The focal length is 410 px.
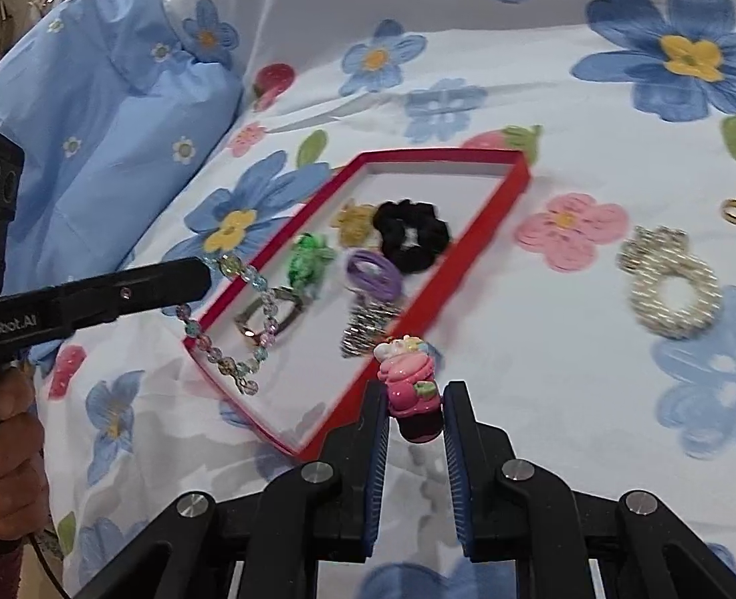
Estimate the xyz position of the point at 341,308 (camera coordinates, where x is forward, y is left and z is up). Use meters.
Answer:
(0.329, 0.021, -0.007)

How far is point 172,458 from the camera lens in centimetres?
26.3

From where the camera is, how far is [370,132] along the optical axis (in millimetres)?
509

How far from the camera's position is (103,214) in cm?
59.8

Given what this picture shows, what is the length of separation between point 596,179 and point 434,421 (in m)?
0.260

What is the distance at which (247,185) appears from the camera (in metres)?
0.570

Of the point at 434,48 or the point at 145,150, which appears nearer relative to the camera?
the point at 434,48

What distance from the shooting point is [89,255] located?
0.582m

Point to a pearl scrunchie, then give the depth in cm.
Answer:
(669, 290), 19.5 cm

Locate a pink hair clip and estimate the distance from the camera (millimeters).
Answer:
(409, 387), 126 millimeters

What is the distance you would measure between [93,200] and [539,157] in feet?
2.280

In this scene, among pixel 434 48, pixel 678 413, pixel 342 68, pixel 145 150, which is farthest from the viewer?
pixel 145 150

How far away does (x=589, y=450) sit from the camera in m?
0.168

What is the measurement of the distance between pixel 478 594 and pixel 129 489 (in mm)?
262

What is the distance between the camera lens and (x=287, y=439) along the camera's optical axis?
0.863 feet

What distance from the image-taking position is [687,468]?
0.439 feet

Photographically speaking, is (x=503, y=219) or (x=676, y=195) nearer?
(x=676, y=195)

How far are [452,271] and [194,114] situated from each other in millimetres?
639

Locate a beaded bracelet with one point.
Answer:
(241, 323)

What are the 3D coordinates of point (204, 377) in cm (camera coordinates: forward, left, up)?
(34.7, 14.9, -7.0)
